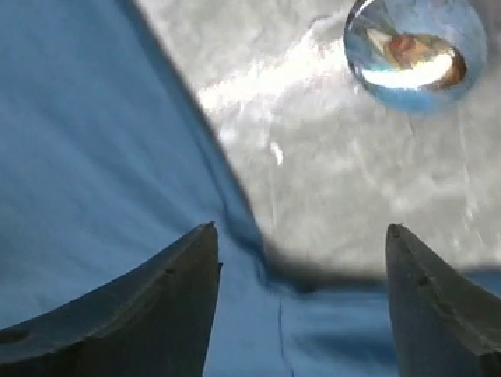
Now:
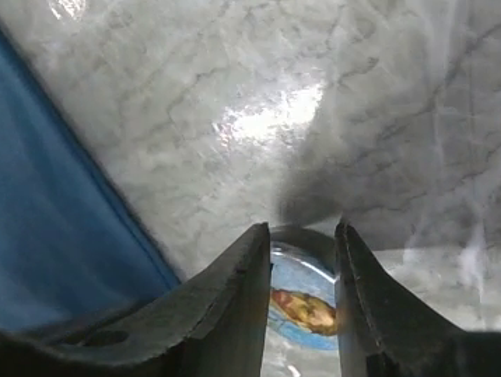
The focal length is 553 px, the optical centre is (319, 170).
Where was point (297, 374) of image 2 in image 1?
[280, 156]
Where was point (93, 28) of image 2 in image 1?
out of view
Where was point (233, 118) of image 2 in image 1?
out of view
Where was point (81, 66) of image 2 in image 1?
out of view
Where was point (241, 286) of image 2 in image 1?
on the gripper
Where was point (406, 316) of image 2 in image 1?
on the gripper
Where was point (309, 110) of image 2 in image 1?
out of view
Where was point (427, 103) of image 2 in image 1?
out of view
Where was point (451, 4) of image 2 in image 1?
out of view
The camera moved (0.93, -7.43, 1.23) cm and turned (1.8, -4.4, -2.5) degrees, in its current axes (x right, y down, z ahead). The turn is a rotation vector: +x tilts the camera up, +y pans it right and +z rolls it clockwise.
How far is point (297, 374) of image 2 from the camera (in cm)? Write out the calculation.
Match in image 1: (280, 156)
Lens distortion: small
With the camera's turn undone = (280, 156) rotated by (-1.8, 4.4, 2.5) degrees = (323, 173)
Disparity in y = 173 - 374 = -201 px
Pixels from centre = 173 - 170 = 3 px
Depth = (focal length × move down - pixels from centre × move ahead) / disparity = (553 × (-7.43) - 3 × 1.23) / (-201) = (-4108.79 - 3.69) / (-201) = -4112.48 / (-201) = 20.5 cm
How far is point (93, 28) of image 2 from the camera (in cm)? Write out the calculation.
Match in image 1: out of view, so can't triangulate
Depth by eye ≈ 13.5 cm
